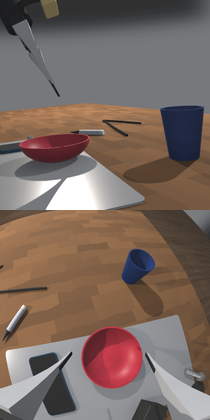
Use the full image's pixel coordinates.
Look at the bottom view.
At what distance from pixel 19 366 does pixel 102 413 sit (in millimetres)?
216

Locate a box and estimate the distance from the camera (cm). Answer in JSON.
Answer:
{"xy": [149, 411], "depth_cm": 20.9}

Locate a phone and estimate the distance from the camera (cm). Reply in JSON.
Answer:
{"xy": [58, 390], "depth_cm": 22.7}

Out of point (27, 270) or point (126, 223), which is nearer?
point (27, 270)

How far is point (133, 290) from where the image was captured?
0.348m

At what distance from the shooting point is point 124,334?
0.910 feet

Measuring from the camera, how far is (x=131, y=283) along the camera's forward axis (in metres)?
0.345

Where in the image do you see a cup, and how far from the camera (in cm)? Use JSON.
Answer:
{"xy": [140, 261], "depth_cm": 32.1}

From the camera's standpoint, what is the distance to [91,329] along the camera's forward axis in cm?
29.2

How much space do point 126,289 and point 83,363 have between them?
22.4 centimetres

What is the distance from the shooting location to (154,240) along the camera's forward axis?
1.484ft

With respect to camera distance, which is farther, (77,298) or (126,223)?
(126,223)

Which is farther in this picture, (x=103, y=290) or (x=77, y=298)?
(x=103, y=290)

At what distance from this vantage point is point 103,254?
367 millimetres

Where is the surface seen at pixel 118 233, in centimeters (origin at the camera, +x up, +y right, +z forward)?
(31.6, 4.7, 41.6)

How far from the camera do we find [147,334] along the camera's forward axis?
12.36 inches

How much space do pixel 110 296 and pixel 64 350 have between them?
0.176 metres

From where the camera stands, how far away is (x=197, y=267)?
1.765 m

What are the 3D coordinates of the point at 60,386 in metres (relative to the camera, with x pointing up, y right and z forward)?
(-0.150, -0.098, 0.231)

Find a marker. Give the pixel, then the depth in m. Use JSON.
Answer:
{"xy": [15, 321], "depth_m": 0.247}

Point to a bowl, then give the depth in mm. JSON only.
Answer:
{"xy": [111, 357], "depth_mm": 275}

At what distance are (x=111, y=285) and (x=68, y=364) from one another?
0.748ft

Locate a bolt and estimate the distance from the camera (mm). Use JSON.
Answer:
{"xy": [198, 375], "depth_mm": 284}
